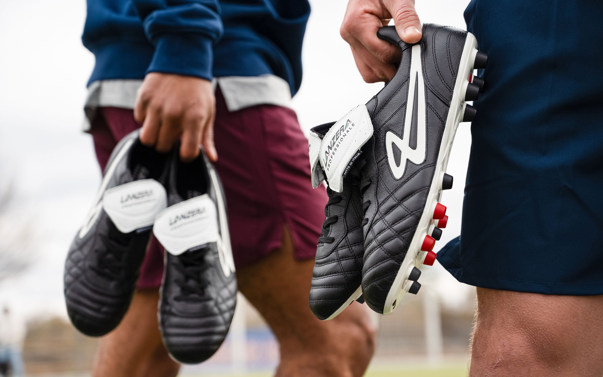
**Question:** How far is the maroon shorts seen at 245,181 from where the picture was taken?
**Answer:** 113 cm

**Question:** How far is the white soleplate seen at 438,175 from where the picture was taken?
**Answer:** 68 cm

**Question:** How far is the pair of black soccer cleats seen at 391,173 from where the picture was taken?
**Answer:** 69 cm

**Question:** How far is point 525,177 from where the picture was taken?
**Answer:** 66 cm

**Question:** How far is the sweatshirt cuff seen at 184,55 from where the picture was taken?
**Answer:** 98 cm

